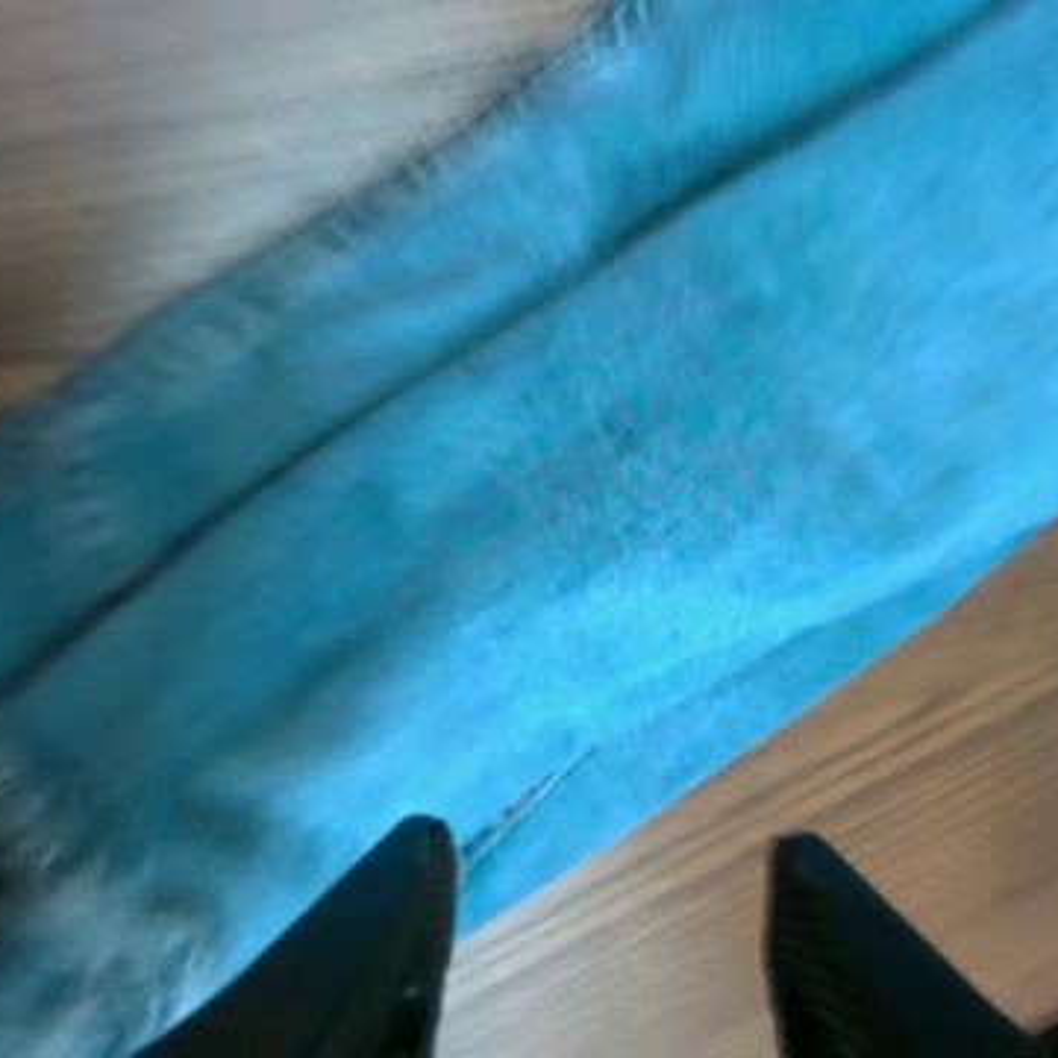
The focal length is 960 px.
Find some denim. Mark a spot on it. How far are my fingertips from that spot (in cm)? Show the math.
Where the fingertips would meet: pixel (607, 869), depth ≈ 9.5 cm
Denim: pixel (512, 489), depth ≈ 24.6 cm
Forward = object depth - fingertip depth = 24.6 - 9.5 = 15.1 cm
Right of the fingertips ≈ -2.6 cm
Down from the fingertips ≈ -4.4 cm
Straight-line distance = √(forward² + right² + down²) = √(15.1² + (-2.6)² + (-4.4)²) = 15.9 cm
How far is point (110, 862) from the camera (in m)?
0.231
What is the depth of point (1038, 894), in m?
0.441
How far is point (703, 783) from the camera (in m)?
0.337
